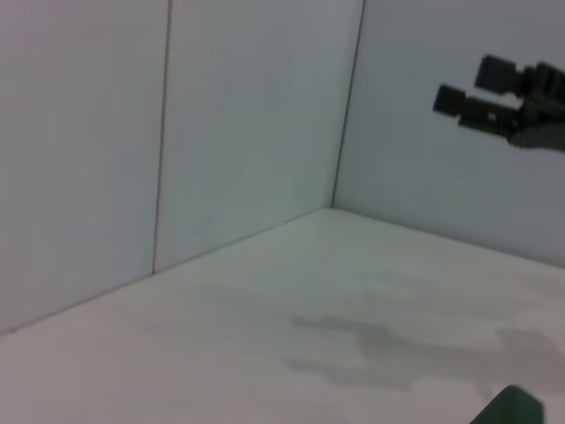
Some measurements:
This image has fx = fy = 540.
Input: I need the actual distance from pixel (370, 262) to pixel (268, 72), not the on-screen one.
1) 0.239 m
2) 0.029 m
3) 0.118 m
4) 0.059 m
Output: 1
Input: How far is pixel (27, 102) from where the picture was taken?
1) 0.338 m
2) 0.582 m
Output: 1
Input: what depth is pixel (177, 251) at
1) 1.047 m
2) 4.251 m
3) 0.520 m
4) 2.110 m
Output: 3
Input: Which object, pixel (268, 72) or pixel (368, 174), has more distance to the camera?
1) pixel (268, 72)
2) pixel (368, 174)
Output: 2
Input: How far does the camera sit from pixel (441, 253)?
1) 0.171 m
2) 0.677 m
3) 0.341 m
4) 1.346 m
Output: 2
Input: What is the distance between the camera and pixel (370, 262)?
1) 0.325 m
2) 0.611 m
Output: 2
